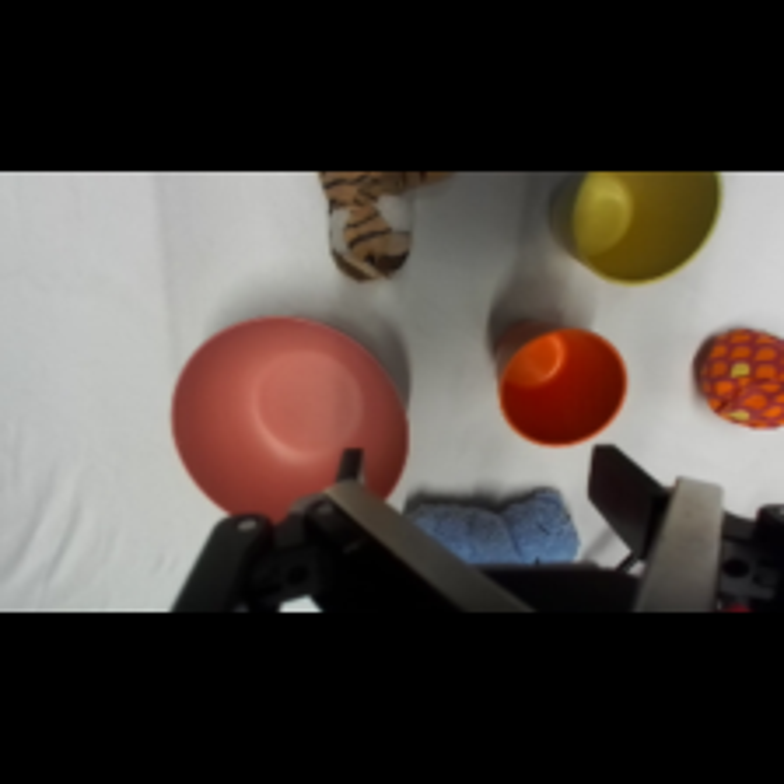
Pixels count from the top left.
**Question:** Write the position of the orange cup relative to the camera as x, y, z, in centimeters, using the axes x right, y forward, z up.
**Answer:** (12.6, 32.5, 0.8)

